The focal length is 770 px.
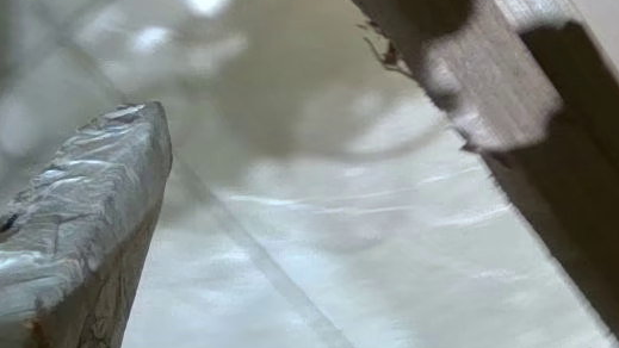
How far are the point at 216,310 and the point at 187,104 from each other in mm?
194

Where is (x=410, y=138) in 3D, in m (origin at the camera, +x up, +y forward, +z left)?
(0.030, 0.649, -0.087)

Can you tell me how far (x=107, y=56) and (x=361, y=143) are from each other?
0.218 m

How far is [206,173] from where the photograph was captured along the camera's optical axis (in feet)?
2.208

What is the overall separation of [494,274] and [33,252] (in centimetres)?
63.1

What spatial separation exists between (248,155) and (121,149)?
55.2 cm

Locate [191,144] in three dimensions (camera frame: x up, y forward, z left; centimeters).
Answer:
(2.5, 66.7, 9.7)

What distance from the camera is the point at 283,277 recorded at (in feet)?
2.301

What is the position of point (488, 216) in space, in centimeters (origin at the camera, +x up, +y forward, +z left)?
(-3.8, 67.1, -15.9)

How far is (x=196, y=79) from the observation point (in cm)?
64.6

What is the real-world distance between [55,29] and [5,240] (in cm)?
58.3

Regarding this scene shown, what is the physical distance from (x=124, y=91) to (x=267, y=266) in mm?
194

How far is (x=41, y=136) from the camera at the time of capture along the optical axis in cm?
67.5

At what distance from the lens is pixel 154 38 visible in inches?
25.10

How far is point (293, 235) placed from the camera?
2.251 ft

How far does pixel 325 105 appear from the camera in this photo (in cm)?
64.5

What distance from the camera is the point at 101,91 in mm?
656

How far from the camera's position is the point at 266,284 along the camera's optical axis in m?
0.704
